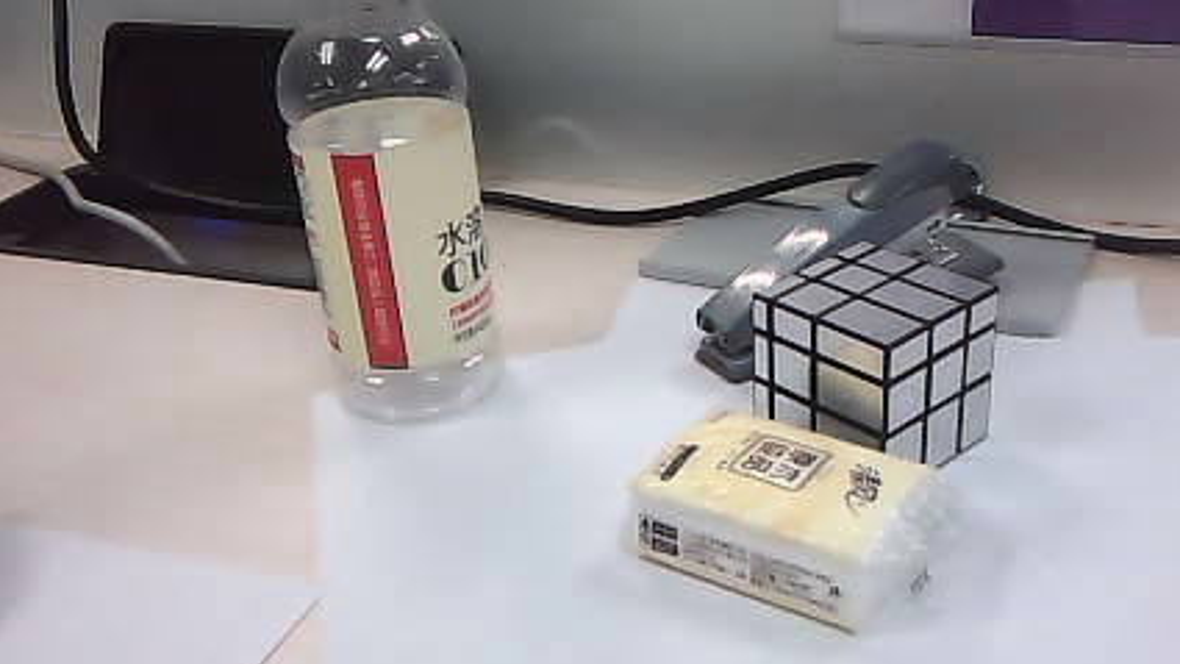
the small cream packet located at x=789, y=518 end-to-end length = 9 centimeters
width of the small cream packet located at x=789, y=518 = 5 centimeters
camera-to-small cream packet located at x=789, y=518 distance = 36 centimeters
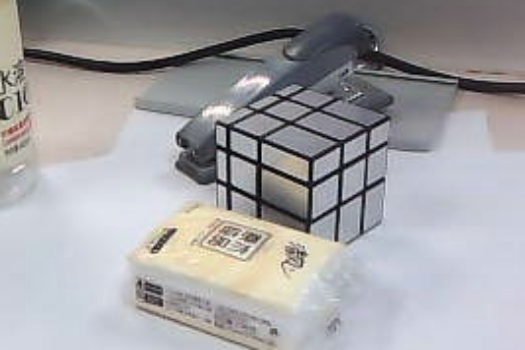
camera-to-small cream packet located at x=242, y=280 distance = 36 centimeters
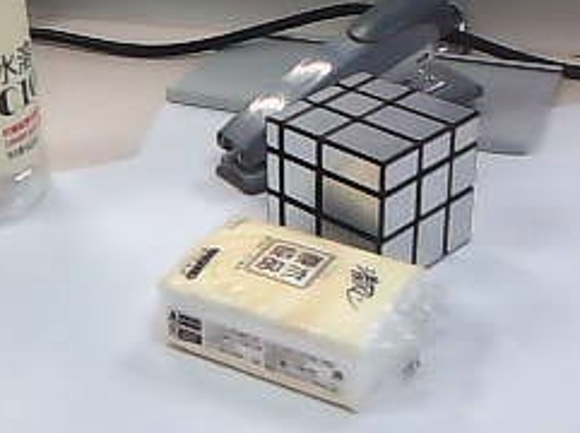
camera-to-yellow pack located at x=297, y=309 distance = 36 centimeters
